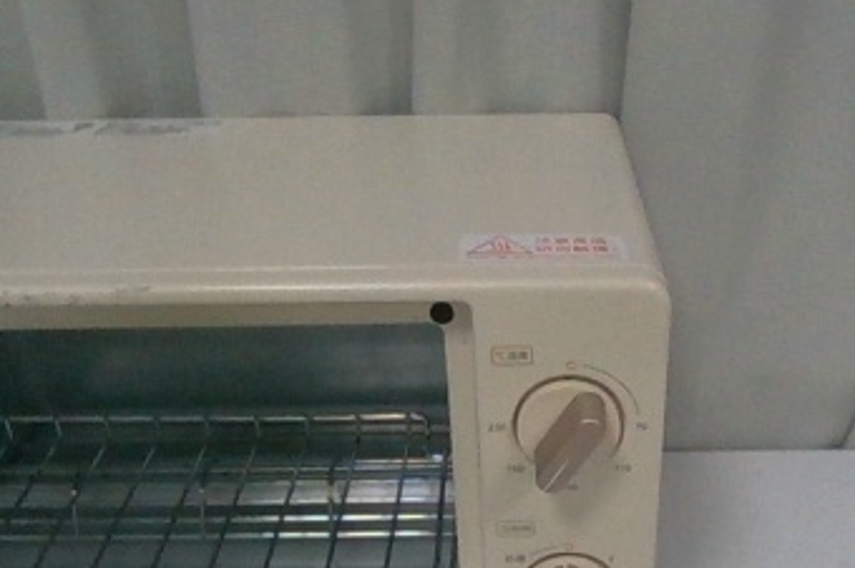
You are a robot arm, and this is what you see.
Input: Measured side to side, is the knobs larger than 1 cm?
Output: Yep.
